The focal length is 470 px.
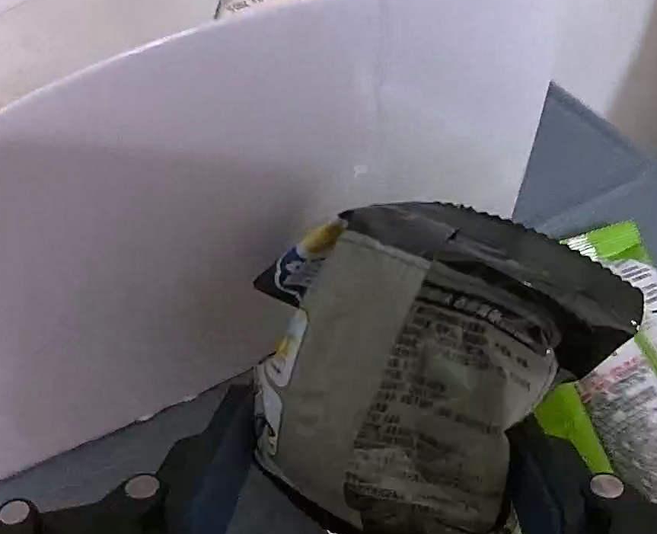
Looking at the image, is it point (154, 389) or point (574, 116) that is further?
point (574, 116)

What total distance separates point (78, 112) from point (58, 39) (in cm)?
20.6

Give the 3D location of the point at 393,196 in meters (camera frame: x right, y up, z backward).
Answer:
(0.018, 0.020, -0.131)

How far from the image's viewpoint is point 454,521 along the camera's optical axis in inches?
3.40

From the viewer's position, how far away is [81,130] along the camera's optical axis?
0.074m

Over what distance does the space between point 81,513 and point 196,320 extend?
0.065 m

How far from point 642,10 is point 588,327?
2.182 ft

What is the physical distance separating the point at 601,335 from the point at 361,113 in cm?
7.3

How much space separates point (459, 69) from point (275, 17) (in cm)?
5.2

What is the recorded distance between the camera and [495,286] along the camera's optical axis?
0.090 meters

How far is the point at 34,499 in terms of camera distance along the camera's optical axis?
5.22 inches

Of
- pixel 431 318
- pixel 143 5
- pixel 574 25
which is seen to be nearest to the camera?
pixel 431 318

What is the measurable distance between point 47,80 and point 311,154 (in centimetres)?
22.0

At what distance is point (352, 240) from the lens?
95mm

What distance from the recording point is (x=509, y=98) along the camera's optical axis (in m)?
0.123

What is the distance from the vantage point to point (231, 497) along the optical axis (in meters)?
0.088

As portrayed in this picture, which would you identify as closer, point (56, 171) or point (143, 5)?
point (56, 171)

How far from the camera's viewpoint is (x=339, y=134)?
105 millimetres

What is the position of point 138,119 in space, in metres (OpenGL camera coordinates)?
(-0.036, 0.027, -0.079)

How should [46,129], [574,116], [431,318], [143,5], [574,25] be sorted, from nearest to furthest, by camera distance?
[46,129] < [431,318] < [143,5] < [574,116] < [574,25]

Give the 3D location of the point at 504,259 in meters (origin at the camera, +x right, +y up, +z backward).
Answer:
(0.036, 0.002, -0.092)

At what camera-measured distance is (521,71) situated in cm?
11.7

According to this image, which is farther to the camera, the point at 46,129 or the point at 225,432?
the point at 225,432
